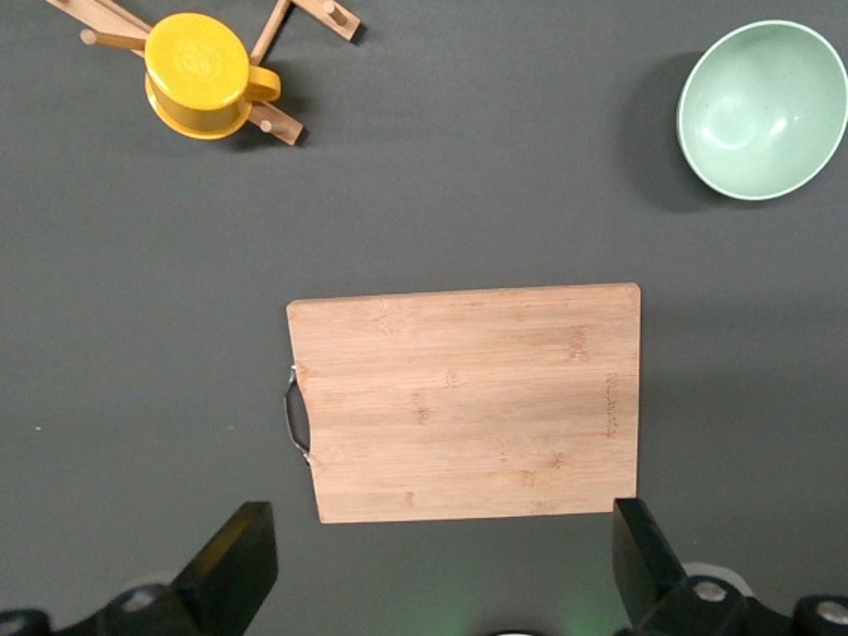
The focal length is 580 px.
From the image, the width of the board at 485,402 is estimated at 32.0cm.
